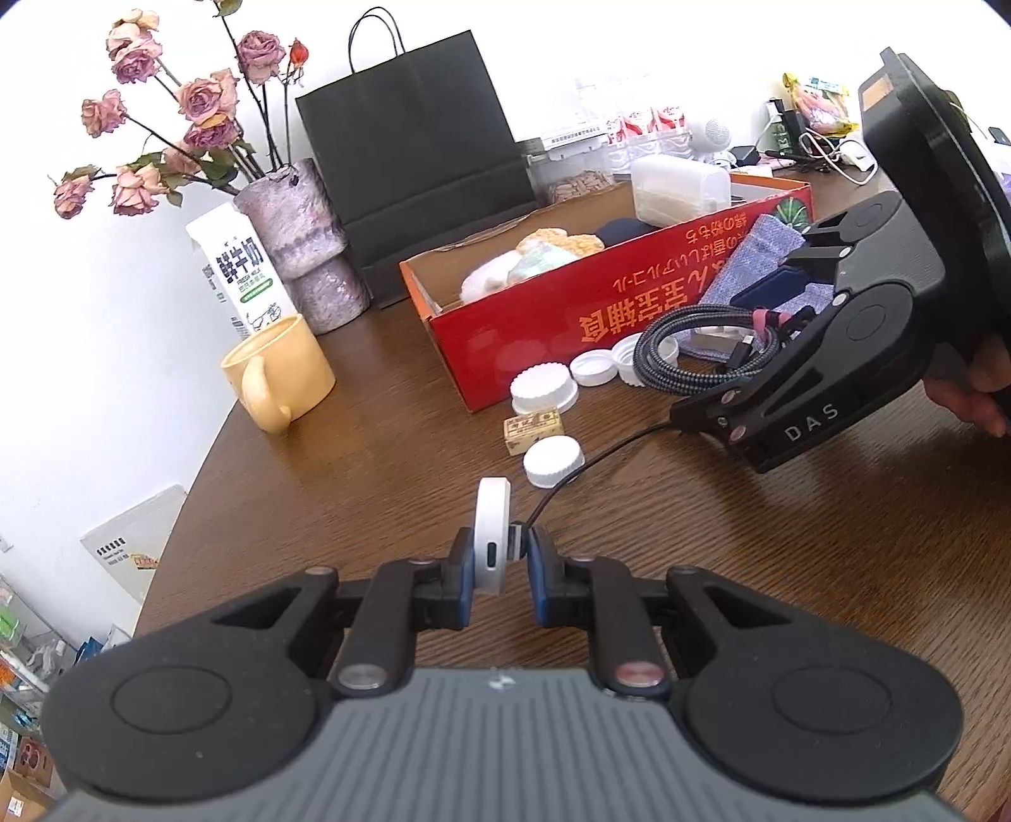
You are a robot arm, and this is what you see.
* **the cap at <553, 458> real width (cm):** 3
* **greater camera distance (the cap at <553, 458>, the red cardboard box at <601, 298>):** red cardboard box
